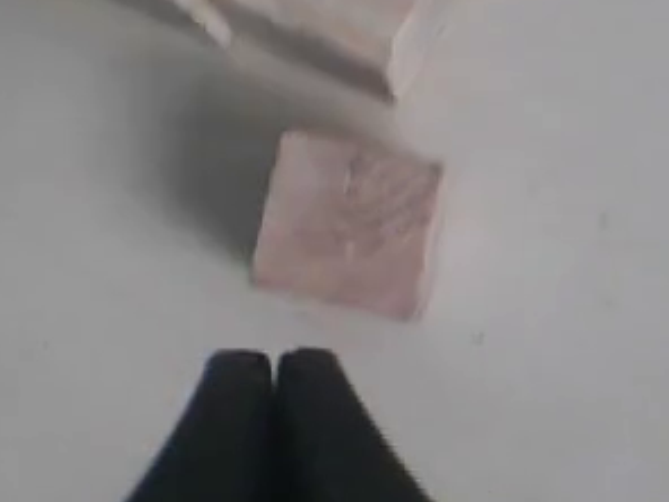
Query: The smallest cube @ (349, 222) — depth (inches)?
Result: 9.9 inches.
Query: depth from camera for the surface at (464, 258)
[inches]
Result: 11.5 inches.
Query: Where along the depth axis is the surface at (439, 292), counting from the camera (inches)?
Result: 11.6 inches.
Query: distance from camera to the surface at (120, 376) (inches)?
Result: 12.0 inches.
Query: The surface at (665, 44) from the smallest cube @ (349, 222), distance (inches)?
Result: 4.0 inches.
